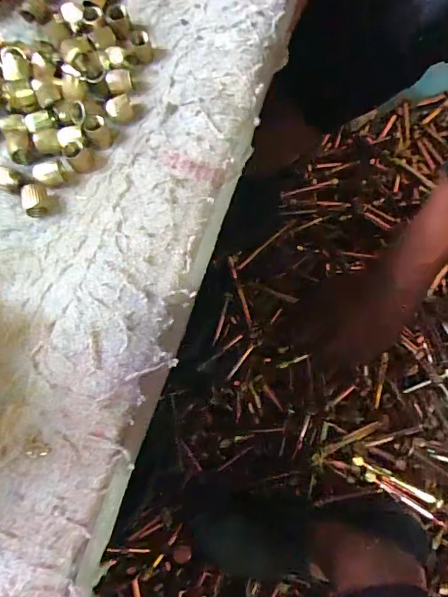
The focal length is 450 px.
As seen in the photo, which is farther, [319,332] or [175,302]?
[319,332]

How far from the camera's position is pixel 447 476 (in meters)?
0.528

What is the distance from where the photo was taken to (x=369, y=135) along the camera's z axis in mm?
786

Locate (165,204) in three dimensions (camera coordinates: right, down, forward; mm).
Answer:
(-28, -45, 212)

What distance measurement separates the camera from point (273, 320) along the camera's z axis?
1.897 ft

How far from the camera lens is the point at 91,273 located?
20.2 centimetres

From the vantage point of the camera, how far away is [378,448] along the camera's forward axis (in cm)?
54.9

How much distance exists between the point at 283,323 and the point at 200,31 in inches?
15.30

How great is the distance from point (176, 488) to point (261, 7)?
20.33 inches

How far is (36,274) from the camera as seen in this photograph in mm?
212

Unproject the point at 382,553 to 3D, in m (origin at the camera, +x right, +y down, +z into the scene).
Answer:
(0.187, 0.299, 0.525)

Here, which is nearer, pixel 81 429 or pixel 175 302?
pixel 81 429

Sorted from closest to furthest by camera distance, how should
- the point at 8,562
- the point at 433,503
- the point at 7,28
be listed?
1. the point at 8,562
2. the point at 7,28
3. the point at 433,503

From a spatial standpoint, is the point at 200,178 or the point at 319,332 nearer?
the point at 200,178

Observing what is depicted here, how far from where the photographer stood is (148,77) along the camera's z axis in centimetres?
24.3

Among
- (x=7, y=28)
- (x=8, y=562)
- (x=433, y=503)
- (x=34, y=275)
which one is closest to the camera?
(x=8, y=562)

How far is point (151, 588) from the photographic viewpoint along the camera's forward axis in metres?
0.518

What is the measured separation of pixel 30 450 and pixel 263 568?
454 mm

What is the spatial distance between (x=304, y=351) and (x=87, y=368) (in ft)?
1.364

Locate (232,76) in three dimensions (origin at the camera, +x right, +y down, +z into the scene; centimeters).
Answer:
(0.4, -11.5, 23.2)

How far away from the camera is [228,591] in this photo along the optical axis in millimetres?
520

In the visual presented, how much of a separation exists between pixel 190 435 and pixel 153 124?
441 millimetres

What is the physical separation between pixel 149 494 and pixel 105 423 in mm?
420
